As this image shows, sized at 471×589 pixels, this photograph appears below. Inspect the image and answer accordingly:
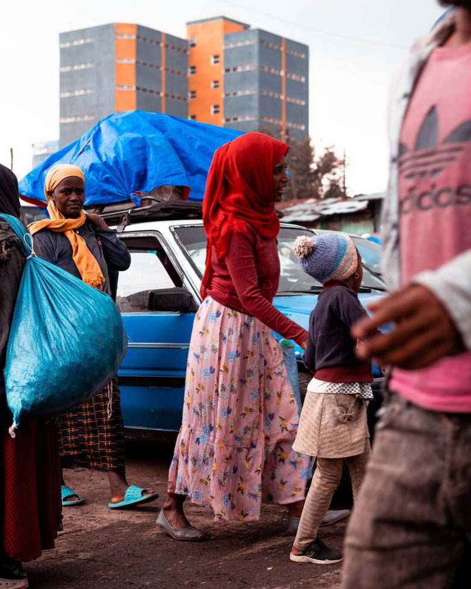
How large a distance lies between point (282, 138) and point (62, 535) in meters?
64.9

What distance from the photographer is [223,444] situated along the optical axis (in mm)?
4402

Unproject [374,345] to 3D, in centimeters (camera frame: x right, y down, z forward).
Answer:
(24, 9, 144)

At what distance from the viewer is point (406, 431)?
163cm

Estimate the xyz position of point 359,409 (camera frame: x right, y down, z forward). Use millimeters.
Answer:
(600, 555, 4043)

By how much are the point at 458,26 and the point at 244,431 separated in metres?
3.04

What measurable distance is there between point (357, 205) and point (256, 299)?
22.9 m

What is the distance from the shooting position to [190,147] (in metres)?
7.39

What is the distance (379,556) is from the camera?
1.61 metres

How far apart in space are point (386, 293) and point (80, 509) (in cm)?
259

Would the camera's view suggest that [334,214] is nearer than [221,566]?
No

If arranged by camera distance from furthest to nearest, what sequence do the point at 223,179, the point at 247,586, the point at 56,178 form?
the point at 56,178, the point at 223,179, the point at 247,586

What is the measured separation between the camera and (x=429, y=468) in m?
1.58

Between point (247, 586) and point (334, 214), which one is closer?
point (247, 586)

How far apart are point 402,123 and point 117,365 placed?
2.48m

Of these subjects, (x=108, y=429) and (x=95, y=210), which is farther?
(x=95, y=210)

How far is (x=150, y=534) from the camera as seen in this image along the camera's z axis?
15.5 ft

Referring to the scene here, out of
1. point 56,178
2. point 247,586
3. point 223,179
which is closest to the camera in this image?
point 247,586

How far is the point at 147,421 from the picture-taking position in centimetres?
600

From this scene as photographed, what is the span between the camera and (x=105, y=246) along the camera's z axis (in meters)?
5.46

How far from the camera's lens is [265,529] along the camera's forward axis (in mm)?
4750

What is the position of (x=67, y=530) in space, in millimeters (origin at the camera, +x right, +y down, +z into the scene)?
(-973, 1370, 4863)

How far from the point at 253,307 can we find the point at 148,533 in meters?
1.51
